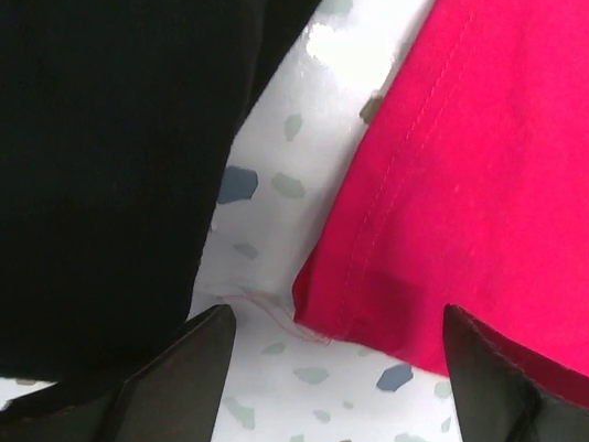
distance, fingertips to the black t-shirt at <111, 141>: 0.093 metres
